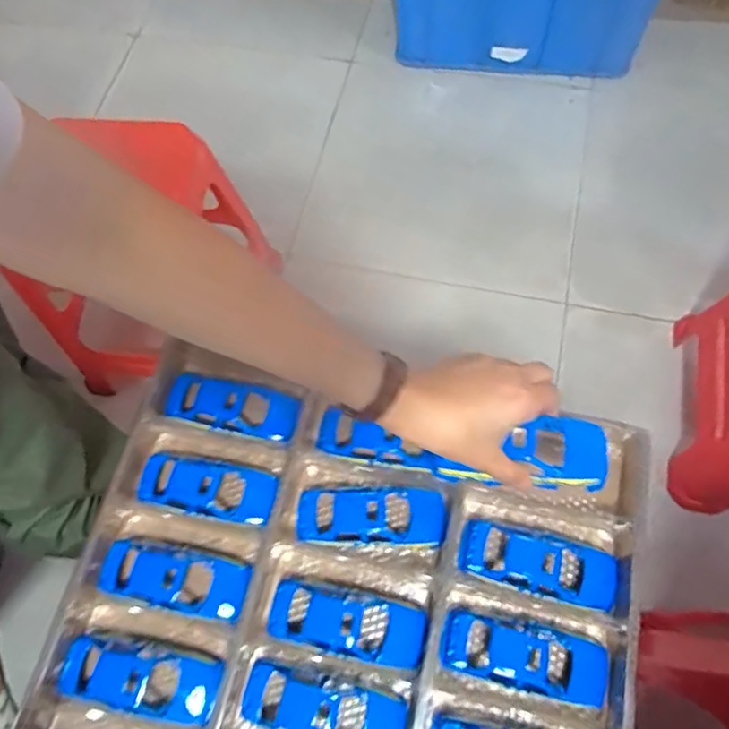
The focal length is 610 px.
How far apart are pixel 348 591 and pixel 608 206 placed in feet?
3.679

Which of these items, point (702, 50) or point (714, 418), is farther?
point (702, 50)

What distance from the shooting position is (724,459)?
1.000 m

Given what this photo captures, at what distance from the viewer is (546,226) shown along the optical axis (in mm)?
1329

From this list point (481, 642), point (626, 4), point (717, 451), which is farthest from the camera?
point (626, 4)

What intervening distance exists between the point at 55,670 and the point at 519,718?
1.242 feet

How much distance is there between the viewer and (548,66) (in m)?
1.440

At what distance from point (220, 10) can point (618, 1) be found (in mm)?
1024

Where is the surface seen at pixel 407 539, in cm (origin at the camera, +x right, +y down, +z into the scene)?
(3.8, 15.3, 53.0)

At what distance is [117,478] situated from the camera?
539mm

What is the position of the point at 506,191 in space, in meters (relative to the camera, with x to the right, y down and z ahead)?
(0.320, -0.391, 1.373)

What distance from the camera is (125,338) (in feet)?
3.498

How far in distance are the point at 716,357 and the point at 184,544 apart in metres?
0.921

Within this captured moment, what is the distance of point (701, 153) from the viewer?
138.1 cm

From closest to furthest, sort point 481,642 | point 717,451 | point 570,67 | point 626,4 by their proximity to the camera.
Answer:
1. point 481,642
2. point 717,451
3. point 626,4
4. point 570,67

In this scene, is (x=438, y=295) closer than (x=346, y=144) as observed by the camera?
Yes

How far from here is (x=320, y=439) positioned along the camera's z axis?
578 millimetres

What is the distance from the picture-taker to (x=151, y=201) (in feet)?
1.081

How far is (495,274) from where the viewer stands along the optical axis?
130.4 centimetres

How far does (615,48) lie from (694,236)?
0.469m

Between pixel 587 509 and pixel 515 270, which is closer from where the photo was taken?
pixel 587 509

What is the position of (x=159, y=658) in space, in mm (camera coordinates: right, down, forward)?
(-168, 242, 500)

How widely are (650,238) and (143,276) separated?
1.244m
